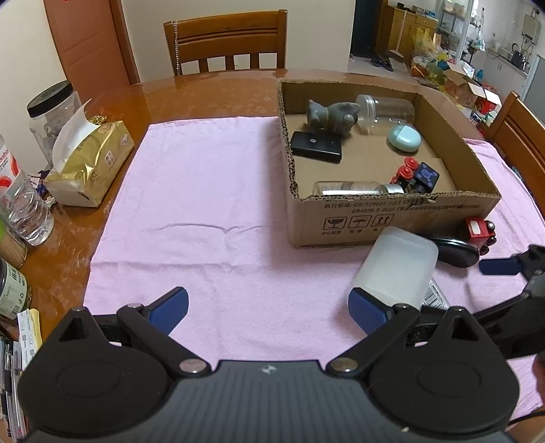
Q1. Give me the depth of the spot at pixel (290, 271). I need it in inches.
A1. roughly 9.6 inches

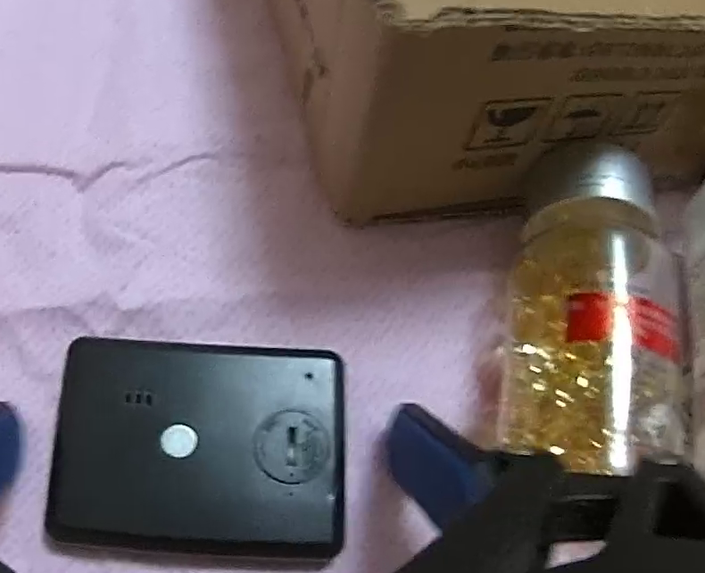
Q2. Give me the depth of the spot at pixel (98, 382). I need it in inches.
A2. roughly 5.5 inches

